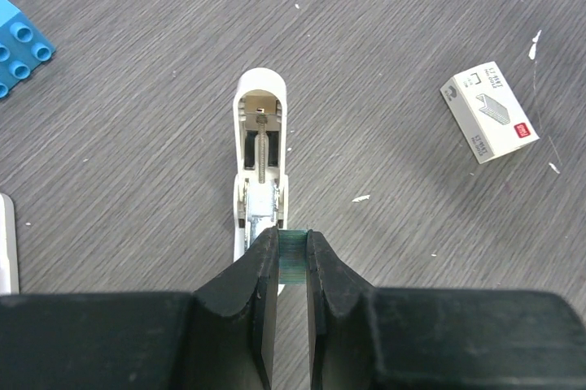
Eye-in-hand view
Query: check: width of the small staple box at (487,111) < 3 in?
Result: yes
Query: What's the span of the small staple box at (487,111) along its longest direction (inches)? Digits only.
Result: 2.1
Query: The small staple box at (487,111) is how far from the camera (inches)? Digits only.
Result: 8.0
